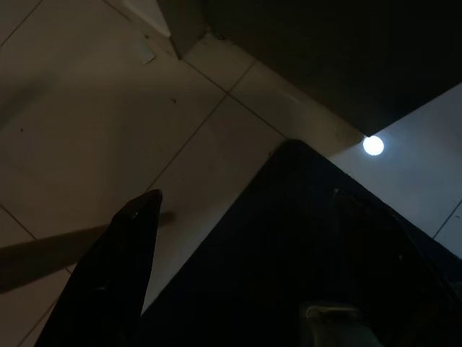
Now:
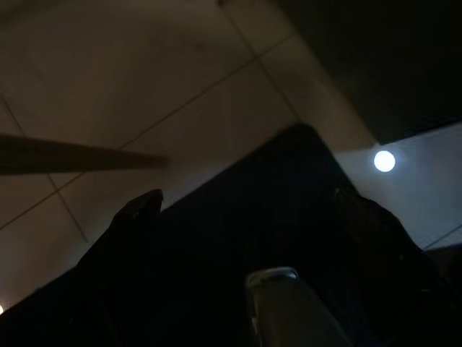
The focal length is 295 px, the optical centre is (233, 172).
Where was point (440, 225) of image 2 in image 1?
[452, 193]
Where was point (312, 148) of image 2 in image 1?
[306, 159]
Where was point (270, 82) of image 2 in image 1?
[247, 112]
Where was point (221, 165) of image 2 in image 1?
[226, 202]
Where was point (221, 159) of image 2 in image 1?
[225, 197]
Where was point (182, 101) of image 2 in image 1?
[173, 154]
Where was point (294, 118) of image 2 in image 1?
[280, 137]
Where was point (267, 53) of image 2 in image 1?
[236, 86]
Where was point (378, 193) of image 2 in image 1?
[382, 181]
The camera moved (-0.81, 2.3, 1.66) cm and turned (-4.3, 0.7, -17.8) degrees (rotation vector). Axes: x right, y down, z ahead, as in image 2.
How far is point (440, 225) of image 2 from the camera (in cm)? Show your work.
Same point in image 1: (452, 193)
Lens distortion: small
Corrected for the turn = (452, 193) rotated by (4.3, -0.7, 17.8) degrees = (431, 235)
Shift in y = 235 - 225 = 10 px
Pixels from centre = 235 - 172 = 63 px
Depth = (focal length · move down - pixels from centre · move ahead) / shift = (295 · 2.3 - 63 · 1.66) / 10 = (678.5 - 104.58) / 10 = 573.92 / 10 = 57.4 cm
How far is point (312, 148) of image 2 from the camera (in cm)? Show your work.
Same point in image 1: (306, 159)
Lens distortion: small
Corrected for the turn = (306, 159) rotated by (4.3, -0.7, 17.8) degrees = (306, 160)
Shift in y = 160 - 148 = 12 px
Pixels from centre = 160 - 172 = -12 px
Depth = (focal length · move down - pixels from centre · move ahead) / shift = (295 · 2.3 - (-12) · 1.66) / 12 = (678.5 - (-19.92)) / 12 = 698.42 / 12 = 58.2 cm
